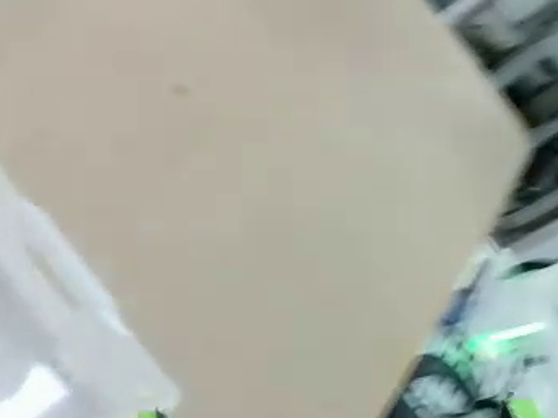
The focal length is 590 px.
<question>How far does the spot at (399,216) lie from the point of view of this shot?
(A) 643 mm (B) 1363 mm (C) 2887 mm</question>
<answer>(A) 643 mm</answer>
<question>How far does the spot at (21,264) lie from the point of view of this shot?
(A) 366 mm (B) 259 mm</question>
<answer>(A) 366 mm</answer>
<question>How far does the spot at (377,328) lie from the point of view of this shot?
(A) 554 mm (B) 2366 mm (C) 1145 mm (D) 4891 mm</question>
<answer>(A) 554 mm</answer>
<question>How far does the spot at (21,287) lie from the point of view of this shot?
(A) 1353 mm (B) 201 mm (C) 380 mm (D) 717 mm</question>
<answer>(C) 380 mm</answer>
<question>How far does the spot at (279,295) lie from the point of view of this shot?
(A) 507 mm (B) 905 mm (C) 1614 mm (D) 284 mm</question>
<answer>(A) 507 mm</answer>
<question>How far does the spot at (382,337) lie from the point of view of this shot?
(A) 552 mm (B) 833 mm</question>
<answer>(A) 552 mm</answer>
